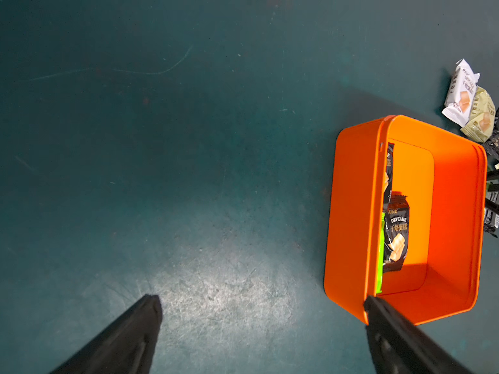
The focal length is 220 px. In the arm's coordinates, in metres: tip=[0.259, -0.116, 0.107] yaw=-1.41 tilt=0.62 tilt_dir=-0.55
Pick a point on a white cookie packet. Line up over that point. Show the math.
White cookie packet: at (463, 87)
Where the gripper would land: (215, 252)
Gap right in the picture: about 0.352 m
Gap up in the picture: about 0.181 m
Picture right, in the arm's axes = (cos(yaw), sin(yaw)) = (cos(-1.41), sin(-1.41)) = (0.160, -0.987)
Picture up, in the arm's axes = (-sin(yaw), cos(yaw)) = (0.987, 0.160)
Move = gap right * picture right + gap up * picture up = 0.352 * (0.160, -0.987) + 0.181 * (0.987, 0.160) = (0.235, -0.318) m
New position = tip + move = (0.259, -0.116) + (0.235, -0.318) = (0.494, -0.434) m
Length of the move = sqrt(0.235^2 + (-0.318)^2) = 0.395 m
Lined up before the move (within 0.02 m)? 0.395 >= 0.02, so no
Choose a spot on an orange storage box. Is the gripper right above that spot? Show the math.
Orange storage box: at (439, 162)
Where the gripper would land: (215, 252)
Gap right in the picture: about 0.302 m
Gap up in the picture: about 0.081 m
Picture right, in the arm's axes = (cos(yaw), sin(yaw)) = (cos(-1.41), sin(-1.41)) = (0.160, -0.987)
Picture up, in the arm's axes = (-sin(yaw), cos(yaw)) = (0.987, 0.160)
Move = gap right * picture right + gap up * picture up = 0.302 * (0.160, -0.987) + 0.081 * (0.987, 0.160) = (0.128, -0.285) m
New position = tip + move = (0.259, -0.116) + (0.128, -0.285) = (0.387, -0.401) m
Length of the move = sqrt(0.128^2 + (-0.285)^2) = 0.312 m
Lined up (within 0.02 m)? 0.312 >= 0.02, so no
